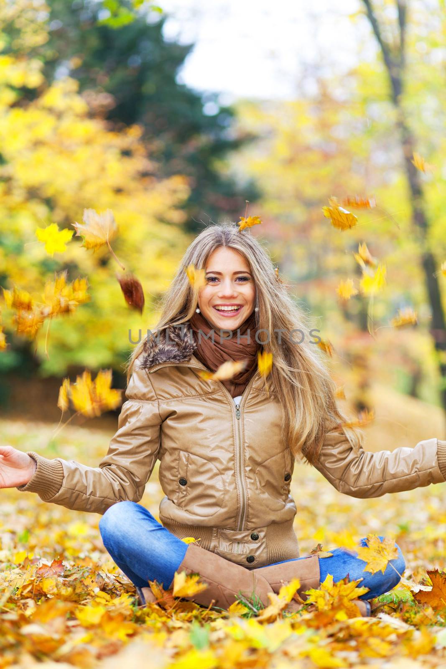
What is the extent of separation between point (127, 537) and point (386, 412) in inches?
589

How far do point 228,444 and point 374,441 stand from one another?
1271 centimetres

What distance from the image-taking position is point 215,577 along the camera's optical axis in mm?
2148

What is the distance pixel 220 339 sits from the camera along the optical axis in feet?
8.43

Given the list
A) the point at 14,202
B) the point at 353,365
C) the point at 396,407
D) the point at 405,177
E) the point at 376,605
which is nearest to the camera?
the point at 376,605

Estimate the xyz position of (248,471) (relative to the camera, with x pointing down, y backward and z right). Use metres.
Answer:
(0.51, -2.35, 0.09)

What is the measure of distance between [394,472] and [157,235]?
10022mm

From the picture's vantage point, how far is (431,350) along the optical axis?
9969mm

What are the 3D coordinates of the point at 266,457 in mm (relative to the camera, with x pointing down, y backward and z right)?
(466, -2414, 167)

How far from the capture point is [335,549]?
95.9 inches

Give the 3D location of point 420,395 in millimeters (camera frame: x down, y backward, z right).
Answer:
(2365, -24547, 7620)

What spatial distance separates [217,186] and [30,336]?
12.5m

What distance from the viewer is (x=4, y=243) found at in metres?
7.72

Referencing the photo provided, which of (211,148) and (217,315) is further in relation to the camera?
(211,148)

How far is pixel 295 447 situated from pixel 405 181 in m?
10.0

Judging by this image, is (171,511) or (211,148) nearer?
(171,511)

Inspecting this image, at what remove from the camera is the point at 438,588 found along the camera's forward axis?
90.1 inches

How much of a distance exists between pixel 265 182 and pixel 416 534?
13519 mm

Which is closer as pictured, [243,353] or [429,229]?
[243,353]

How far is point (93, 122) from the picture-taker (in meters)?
10.0

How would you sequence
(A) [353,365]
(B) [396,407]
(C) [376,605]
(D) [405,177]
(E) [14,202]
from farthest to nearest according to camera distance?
(B) [396,407]
(A) [353,365]
(D) [405,177]
(E) [14,202]
(C) [376,605]

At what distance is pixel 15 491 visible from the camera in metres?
6.26

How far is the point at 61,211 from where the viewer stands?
34.1 ft
